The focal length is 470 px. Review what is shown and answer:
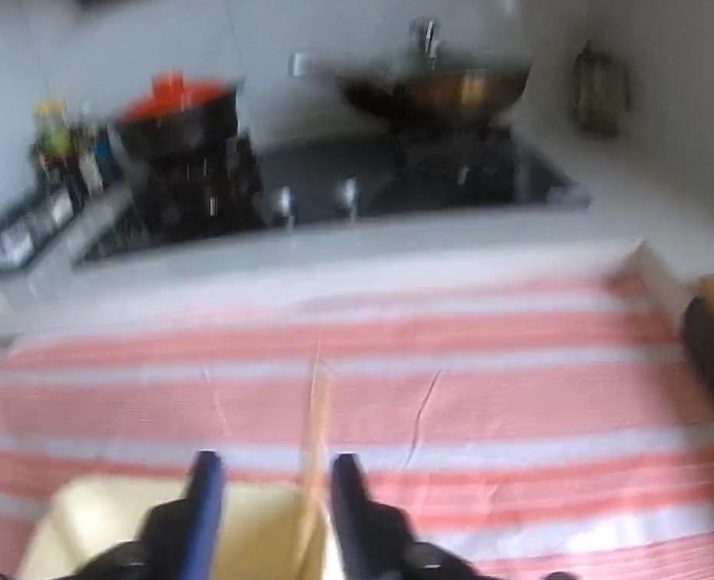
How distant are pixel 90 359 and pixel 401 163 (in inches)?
20.71

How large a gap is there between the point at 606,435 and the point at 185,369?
0.413m

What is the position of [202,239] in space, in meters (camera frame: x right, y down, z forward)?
(-0.210, -0.073, 0.620)

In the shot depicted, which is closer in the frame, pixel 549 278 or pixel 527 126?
pixel 549 278

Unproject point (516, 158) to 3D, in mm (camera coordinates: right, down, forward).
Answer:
(270, -221, 734)

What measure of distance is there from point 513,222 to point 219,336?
0.373 m

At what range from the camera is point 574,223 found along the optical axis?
53.5 cm

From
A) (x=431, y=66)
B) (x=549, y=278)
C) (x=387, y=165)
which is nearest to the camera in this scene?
(x=549, y=278)

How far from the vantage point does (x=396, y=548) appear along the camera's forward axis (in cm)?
7.6

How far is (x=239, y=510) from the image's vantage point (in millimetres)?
214

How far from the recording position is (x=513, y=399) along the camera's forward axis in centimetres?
38.8

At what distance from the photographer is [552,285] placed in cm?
51.5

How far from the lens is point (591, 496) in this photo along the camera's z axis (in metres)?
0.294

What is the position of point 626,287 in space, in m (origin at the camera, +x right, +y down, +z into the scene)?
(0.326, -0.012, 0.500)

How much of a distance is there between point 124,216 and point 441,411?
0.657 meters

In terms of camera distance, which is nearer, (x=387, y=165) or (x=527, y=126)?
(x=387, y=165)

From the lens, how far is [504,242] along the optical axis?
0.514 metres

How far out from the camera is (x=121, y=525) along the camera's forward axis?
209 millimetres

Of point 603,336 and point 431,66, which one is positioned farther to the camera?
point 431,66

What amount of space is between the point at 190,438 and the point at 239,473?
0.065 m

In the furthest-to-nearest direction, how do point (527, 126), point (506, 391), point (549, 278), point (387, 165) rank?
1. point (527, 126)
2. point (387, 165)
3. point (549, 278)
4. point (506, 391)

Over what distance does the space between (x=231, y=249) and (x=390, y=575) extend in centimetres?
54.6

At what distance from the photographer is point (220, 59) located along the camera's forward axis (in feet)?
2.940
